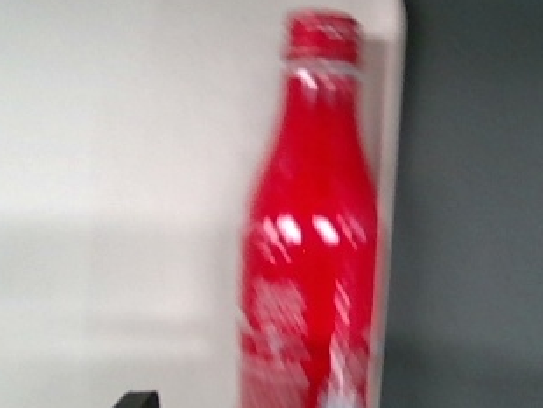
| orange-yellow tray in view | no |
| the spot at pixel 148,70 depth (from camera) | 286 mm |
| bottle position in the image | 307,293 |
